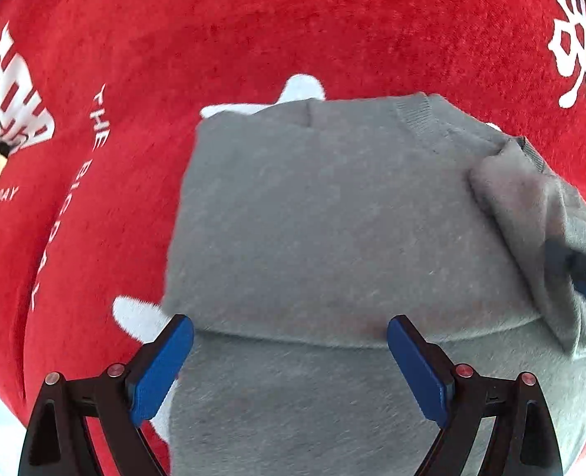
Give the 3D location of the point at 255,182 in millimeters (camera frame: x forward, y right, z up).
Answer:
(164, -24, 36)

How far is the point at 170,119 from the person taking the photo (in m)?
0.221

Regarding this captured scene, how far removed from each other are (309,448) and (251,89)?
0.891 feet

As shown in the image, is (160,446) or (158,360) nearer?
(158,360)

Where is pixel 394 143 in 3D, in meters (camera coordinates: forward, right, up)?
(0.173, 0.076, 0.071)

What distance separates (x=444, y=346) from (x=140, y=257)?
20.3 centimetres

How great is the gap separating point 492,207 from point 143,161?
289mm

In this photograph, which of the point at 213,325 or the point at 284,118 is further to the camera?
the point at 284,118

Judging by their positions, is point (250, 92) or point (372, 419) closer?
point (372, 419)

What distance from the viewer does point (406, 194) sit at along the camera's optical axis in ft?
0.513

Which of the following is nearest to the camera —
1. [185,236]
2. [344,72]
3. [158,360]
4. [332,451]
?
[158,360]

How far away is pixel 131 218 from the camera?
0.565 ft

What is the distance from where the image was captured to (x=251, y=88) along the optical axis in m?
0.203

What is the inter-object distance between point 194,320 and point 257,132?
0.138 metres

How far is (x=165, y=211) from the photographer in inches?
6.73

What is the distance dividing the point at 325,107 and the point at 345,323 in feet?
0.533

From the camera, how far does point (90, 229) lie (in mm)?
176

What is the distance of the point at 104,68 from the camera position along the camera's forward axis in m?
0.179

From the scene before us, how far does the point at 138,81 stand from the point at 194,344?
0.256 m

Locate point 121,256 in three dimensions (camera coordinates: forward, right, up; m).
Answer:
(0.160, -0.127, -0.013)

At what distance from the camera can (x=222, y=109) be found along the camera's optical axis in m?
0.213

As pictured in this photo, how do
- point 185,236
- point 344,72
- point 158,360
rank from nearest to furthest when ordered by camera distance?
point 158,360 → point 185,236 → point 344,72

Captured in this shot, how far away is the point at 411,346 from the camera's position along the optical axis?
0.283ft
